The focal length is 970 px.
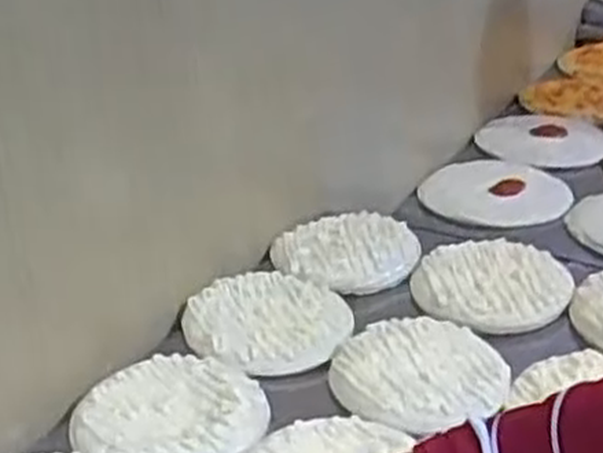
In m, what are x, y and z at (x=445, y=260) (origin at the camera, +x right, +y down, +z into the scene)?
(0.141, 0.033, 0.940)

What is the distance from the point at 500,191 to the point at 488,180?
1.17 inches

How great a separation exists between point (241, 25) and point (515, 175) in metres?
0.514

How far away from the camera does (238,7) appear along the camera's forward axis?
955mm

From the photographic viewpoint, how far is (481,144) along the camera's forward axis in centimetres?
144.9

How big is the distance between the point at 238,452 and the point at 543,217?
2.186 ft

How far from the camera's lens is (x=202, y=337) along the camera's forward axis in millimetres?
840

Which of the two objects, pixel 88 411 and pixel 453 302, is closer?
pixel 88 411

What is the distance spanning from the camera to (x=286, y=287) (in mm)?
911

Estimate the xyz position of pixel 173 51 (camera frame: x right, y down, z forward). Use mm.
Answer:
(-122, -167, 943)

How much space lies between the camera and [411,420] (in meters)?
0.736

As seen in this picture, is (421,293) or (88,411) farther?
(421,293)

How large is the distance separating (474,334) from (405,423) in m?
0.136

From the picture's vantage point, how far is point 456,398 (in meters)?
0.746

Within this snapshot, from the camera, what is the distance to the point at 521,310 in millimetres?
876

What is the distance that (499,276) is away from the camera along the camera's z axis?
0.924 metres

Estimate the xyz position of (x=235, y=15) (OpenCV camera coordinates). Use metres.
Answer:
(-0.064, -0.206, 0.965)

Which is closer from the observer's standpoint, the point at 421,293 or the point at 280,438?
the point at 280,438

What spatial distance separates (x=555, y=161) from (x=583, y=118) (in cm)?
21.8

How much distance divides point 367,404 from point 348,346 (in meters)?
0.073

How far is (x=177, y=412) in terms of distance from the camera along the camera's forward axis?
743mm
